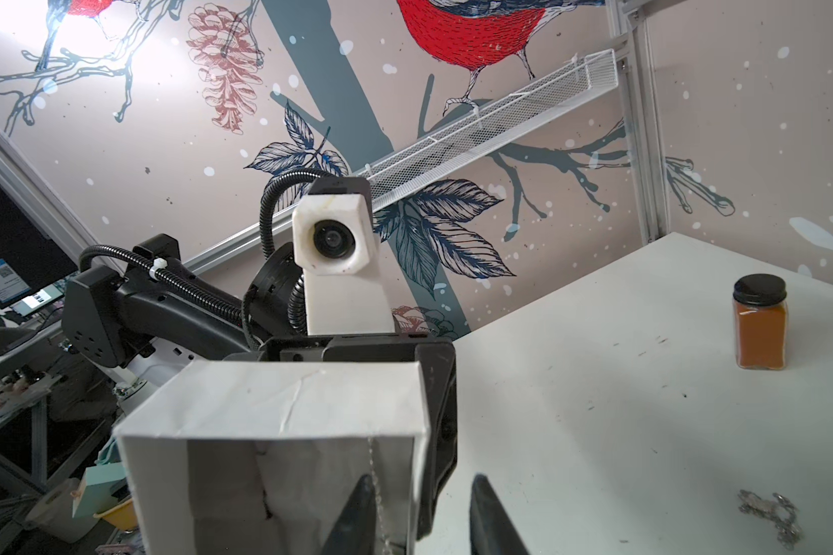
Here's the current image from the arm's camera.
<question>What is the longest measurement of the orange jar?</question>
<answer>4.3 inches</answer>
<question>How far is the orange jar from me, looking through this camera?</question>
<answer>14.8 inches</answer>
